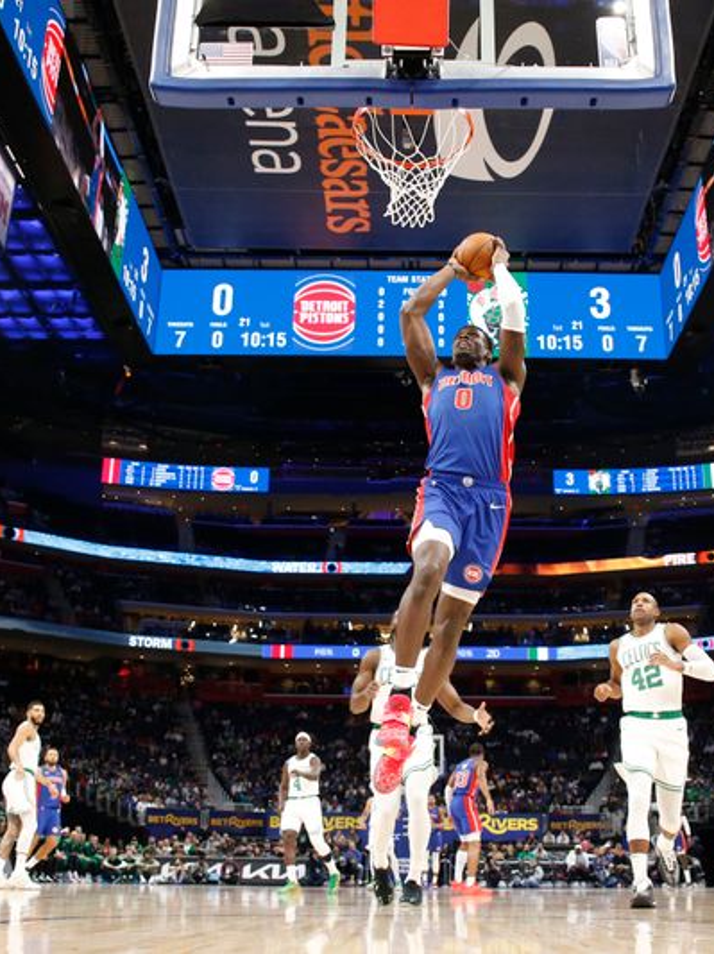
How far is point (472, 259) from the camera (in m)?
5.418
